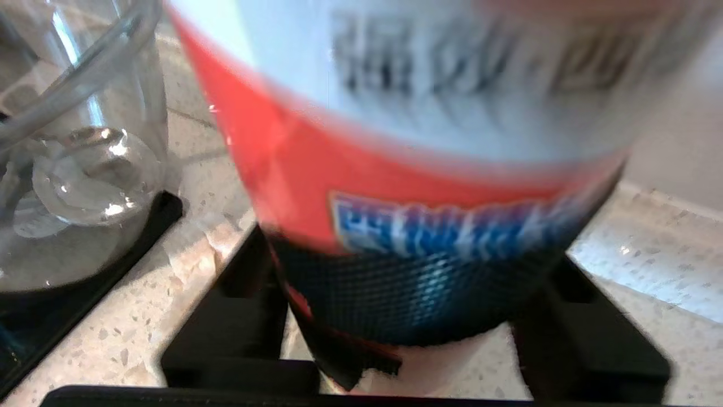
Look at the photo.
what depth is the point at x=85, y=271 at Depth: 15.7 cm.
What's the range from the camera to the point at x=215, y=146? 21.2 cm.
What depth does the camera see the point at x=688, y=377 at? It's roughly 15.3 cm from the lens.
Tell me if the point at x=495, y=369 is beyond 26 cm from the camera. Nope.
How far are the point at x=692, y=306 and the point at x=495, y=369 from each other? Just about 10.1 cm.
